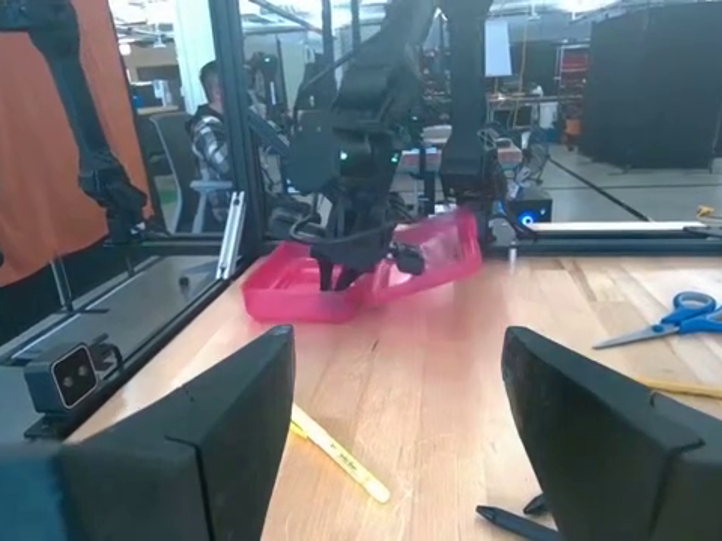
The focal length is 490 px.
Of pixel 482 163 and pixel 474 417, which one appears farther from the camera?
pixel 482 163

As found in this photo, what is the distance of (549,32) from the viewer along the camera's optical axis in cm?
460.7

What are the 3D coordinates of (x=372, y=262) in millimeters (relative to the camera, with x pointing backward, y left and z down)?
(-525, -12, -9)

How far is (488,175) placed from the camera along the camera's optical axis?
698 mm

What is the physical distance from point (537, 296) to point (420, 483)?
33.8 cm

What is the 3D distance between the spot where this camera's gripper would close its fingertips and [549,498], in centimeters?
4.0

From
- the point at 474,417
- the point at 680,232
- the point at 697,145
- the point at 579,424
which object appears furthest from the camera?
the point at 697,145

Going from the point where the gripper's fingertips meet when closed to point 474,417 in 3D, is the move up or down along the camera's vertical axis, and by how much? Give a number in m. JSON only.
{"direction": "down", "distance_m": 0.098}

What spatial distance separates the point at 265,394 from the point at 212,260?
2.468ft

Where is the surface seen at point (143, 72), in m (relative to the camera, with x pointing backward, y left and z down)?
(-3.885, 1.753, -1.595)

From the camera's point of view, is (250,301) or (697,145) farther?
(697,145)

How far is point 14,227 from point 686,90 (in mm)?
5333

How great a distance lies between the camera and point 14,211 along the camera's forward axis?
89.44 inches

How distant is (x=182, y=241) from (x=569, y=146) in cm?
488.2

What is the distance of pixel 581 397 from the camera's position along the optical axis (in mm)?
74

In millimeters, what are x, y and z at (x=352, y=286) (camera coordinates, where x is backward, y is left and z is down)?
(-559, 10, 18)

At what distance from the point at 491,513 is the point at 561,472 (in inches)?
9.62

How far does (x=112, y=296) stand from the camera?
9.544 ft

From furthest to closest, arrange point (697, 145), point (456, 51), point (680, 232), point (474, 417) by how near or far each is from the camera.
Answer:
point (697, 145)
point (680, 232)
point (456, 51)
point (474, 417)

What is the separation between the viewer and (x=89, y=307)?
276.1 centimetres

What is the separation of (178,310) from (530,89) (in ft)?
16.394

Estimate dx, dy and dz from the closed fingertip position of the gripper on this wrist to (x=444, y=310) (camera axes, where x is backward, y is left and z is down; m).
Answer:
(-0.466, -0.088, 0.028)

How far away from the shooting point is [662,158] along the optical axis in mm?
4705

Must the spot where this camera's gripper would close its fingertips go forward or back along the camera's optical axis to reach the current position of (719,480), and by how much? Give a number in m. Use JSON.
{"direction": "back", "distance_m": 0.059}

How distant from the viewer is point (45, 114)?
96.12 inches

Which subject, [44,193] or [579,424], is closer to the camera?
[579,424]

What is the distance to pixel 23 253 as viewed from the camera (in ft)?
7.647
